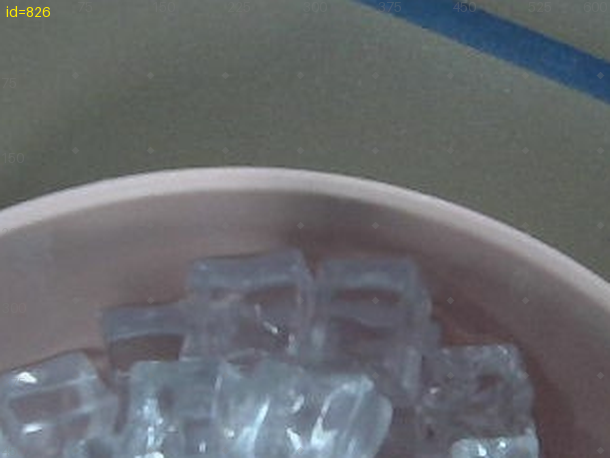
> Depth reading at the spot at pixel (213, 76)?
Approximately 0.237 meters.
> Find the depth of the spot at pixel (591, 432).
Approximately 0.181 meters.
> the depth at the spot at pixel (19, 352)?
Approximately 0.188 meters.
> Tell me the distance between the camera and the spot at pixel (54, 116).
Approximately 0.238 meters.
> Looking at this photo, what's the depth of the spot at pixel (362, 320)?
Approximately 0.174 meters.
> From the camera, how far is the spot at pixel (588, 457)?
Approximately 0.186 meters.
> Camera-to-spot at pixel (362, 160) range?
Approximately 0.236 meters.
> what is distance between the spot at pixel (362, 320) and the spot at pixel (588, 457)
Approximately 0.061 meters.
